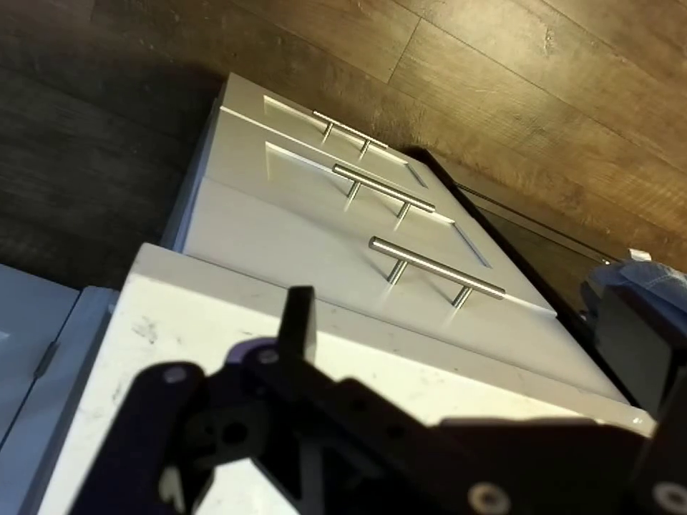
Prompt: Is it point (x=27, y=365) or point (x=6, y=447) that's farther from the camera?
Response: point (x=27, y=365)

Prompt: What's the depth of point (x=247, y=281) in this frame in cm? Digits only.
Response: 35

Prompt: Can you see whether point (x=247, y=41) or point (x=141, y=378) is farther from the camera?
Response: point (x=247, y=41)

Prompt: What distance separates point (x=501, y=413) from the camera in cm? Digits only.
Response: 40

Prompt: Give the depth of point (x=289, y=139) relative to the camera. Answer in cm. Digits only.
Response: 81

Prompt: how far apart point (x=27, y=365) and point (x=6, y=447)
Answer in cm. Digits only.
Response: 19

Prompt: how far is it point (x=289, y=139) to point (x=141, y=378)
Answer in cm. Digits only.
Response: 73

